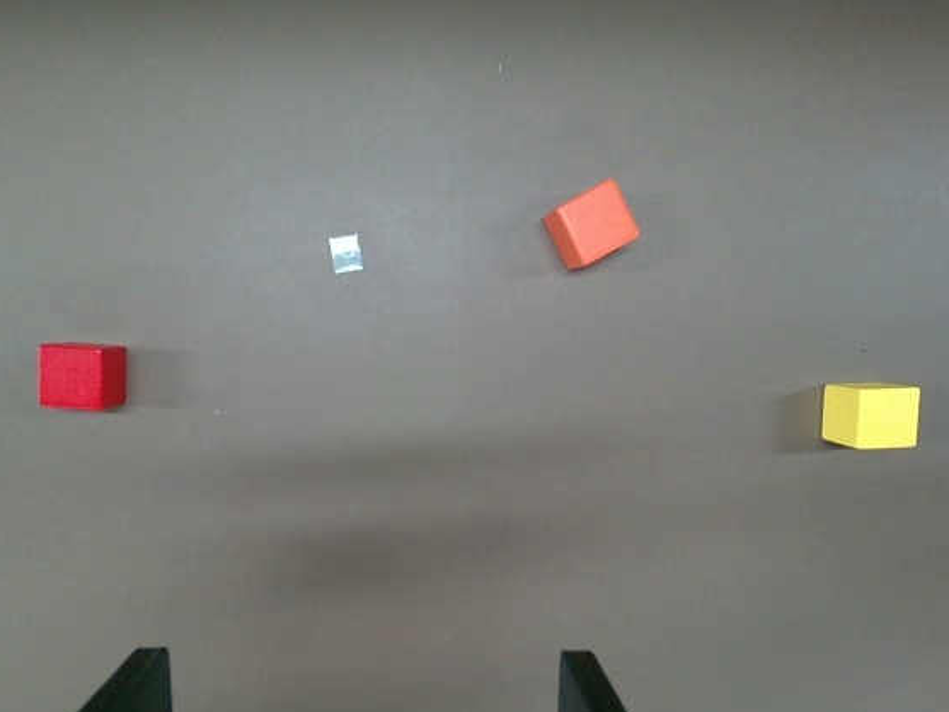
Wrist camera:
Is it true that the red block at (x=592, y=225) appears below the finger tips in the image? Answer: No
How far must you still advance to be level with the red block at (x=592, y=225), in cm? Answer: ~35.2cm
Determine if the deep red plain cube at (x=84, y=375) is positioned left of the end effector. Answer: Yes
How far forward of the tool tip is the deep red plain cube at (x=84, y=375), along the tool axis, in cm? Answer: ~34.9cm
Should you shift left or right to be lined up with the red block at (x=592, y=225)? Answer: Right
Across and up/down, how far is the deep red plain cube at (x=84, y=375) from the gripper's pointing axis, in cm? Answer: 24.1cm left and 6.3cm up
